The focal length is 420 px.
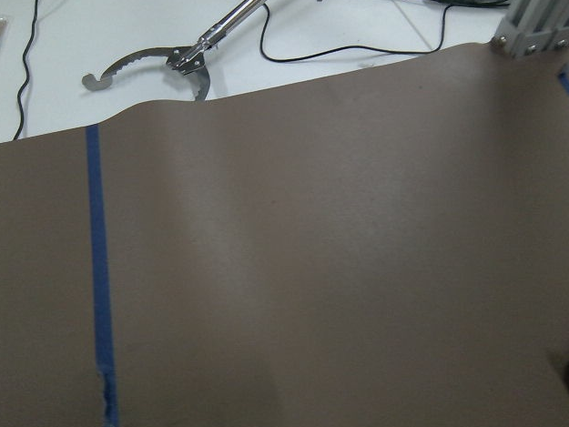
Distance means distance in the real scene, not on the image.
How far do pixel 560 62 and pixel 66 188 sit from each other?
1.425 ft

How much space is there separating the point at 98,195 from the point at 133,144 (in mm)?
51

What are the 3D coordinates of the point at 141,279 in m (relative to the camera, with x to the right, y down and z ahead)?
(-0.091, 0.042, 0.269)

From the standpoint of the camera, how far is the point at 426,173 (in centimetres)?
31.7

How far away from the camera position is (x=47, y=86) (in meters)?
0.527

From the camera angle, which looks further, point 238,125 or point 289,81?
point 289,81

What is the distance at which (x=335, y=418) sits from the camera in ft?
0.737

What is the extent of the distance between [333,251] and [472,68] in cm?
23.0

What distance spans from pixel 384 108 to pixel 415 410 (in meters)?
0.232

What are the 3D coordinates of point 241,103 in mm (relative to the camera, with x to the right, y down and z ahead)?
(-36, -93, 358)

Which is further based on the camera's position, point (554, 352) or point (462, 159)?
point (462, 159)

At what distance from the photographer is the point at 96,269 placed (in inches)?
10.75

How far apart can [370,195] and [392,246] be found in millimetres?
43

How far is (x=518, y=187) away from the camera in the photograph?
31.0 cm

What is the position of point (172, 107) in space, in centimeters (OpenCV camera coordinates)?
(-9.3, -8.7, 35.1)

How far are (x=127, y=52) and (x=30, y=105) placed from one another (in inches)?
5.50

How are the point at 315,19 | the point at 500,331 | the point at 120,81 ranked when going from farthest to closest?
the point at 315,19 > the point at 120,81 > the point at 500,331

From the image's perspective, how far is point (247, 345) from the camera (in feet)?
0.807

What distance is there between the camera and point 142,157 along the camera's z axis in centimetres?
32.5

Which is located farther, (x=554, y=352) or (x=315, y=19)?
(x=315, y=19)

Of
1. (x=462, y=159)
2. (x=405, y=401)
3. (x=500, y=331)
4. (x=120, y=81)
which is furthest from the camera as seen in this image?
(x=120, y=81)

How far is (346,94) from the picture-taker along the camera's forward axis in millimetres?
364

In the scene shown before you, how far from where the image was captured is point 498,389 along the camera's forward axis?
23.2cm
